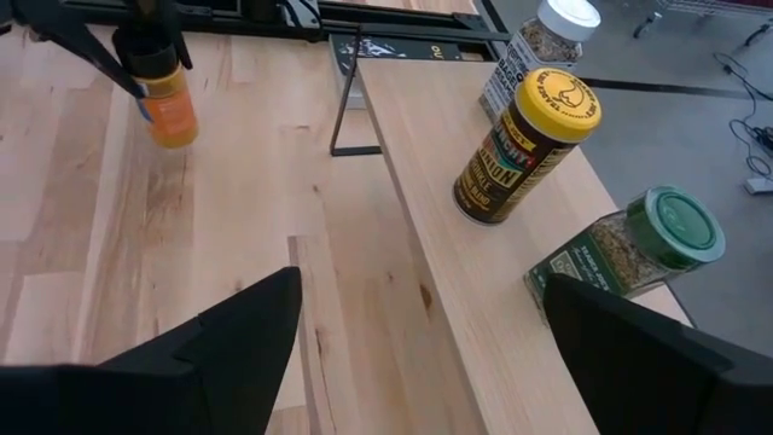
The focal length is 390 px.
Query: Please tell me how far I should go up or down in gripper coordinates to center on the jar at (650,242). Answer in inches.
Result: down 0.8 inches
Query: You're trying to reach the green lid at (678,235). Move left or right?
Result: right
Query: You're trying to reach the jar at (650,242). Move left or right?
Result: right
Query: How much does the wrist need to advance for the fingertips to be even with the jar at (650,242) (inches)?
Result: 3.1 inches
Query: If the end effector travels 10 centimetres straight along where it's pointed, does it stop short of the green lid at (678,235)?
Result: no
